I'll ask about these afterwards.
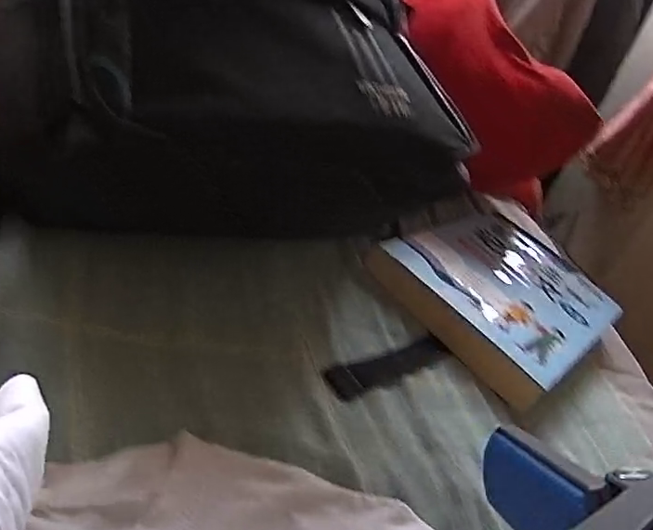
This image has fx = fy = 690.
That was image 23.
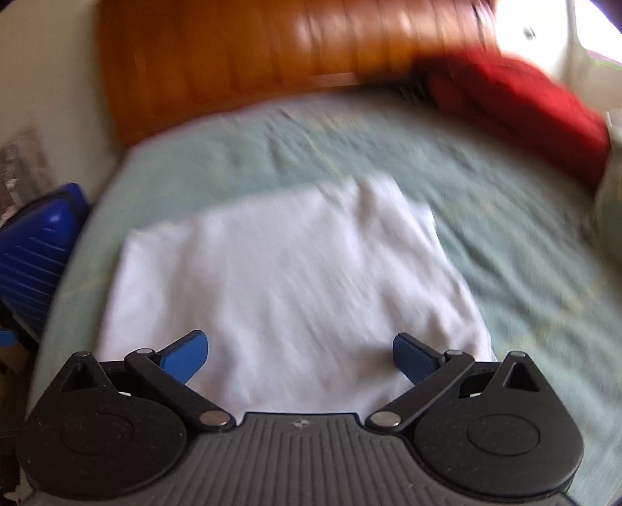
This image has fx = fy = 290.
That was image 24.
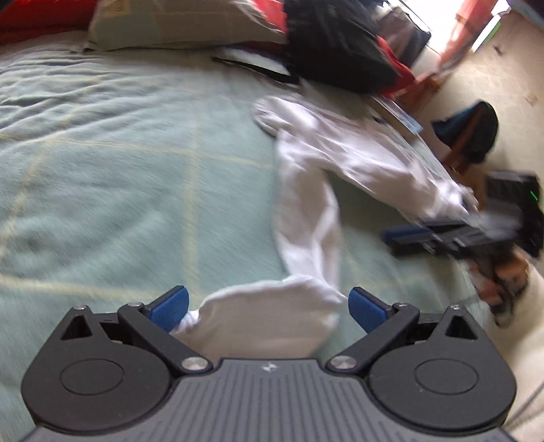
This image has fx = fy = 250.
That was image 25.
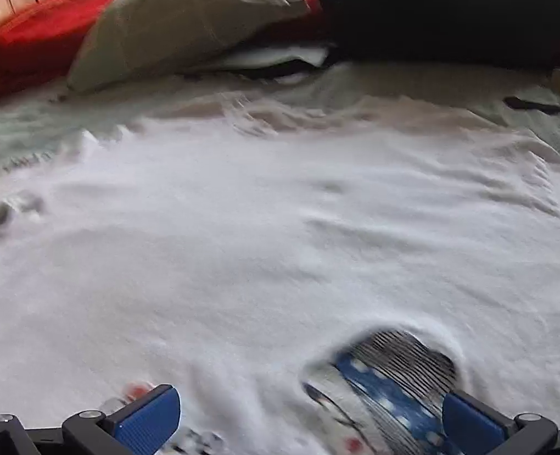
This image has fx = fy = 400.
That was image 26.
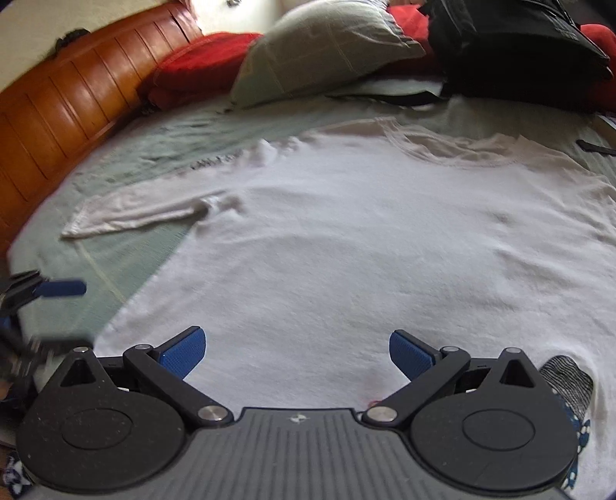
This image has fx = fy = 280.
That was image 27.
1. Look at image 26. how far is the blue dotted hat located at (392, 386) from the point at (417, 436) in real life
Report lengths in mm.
24
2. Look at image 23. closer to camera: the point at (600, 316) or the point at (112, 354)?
point at (112, 354)
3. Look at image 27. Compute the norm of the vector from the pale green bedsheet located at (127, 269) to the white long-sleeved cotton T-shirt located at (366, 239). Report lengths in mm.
259
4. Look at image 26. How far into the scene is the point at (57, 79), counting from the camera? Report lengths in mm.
809
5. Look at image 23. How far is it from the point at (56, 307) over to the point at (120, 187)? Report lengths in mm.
80
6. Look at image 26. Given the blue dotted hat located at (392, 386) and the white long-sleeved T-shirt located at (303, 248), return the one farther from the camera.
white long-sleeved T-shirt
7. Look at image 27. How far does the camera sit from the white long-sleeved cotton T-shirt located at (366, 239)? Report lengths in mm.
216
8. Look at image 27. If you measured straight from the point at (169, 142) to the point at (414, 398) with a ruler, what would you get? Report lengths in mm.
677
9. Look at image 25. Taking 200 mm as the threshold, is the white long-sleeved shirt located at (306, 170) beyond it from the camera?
yes
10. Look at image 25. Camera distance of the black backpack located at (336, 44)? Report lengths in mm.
447
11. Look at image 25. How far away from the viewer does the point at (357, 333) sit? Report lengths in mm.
199
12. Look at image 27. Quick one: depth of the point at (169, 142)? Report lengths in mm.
567
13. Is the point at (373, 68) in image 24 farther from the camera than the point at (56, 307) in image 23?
yes
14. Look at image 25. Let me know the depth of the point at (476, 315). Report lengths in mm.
329
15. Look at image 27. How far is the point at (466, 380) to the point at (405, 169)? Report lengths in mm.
233
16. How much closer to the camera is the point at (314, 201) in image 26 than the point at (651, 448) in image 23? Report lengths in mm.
318
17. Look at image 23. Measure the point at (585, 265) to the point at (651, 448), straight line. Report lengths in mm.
1472
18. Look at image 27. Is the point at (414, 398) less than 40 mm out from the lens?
no
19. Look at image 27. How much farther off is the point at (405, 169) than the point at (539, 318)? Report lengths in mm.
129
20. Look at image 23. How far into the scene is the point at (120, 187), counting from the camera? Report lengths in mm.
390
